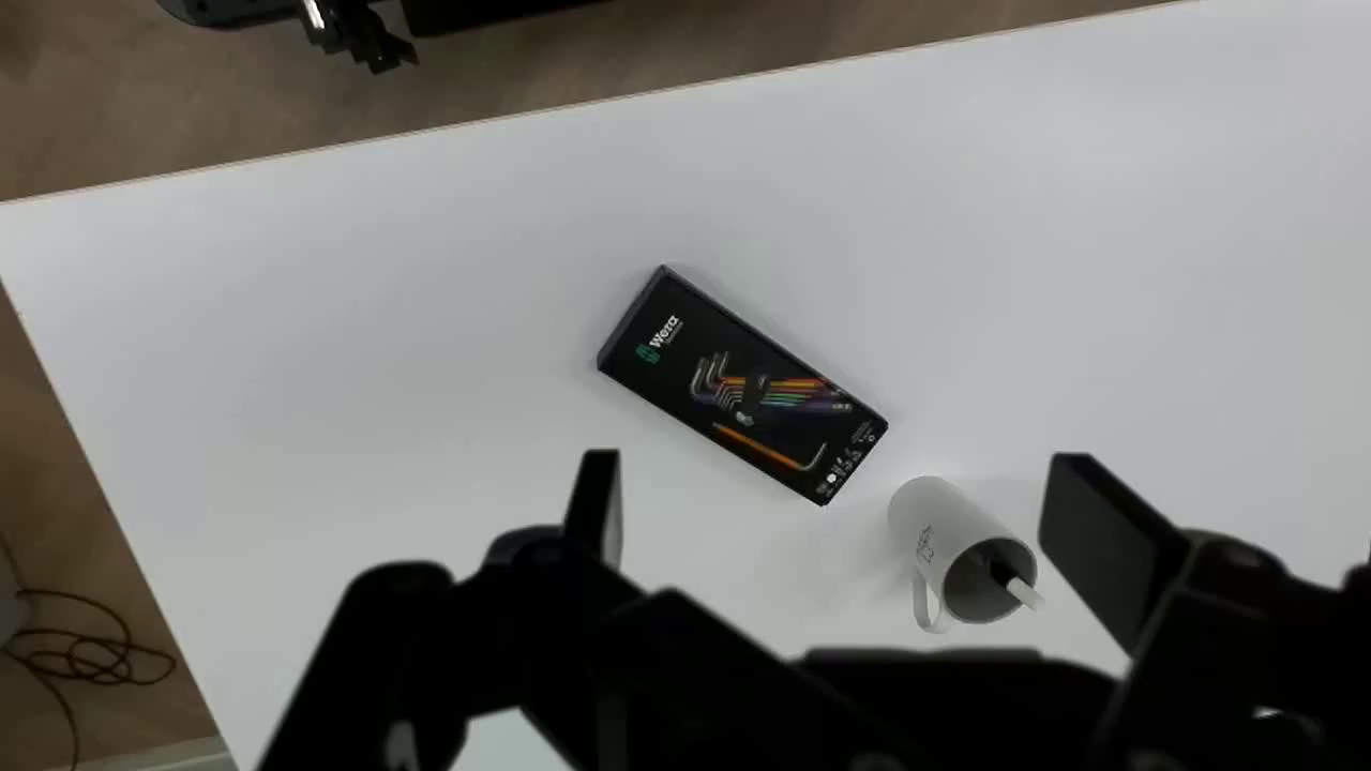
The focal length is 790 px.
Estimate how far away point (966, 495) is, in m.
0.767
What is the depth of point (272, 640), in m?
0.699
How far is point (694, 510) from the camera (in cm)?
72.2
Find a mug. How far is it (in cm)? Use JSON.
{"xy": [954, 539], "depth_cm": 64.8}
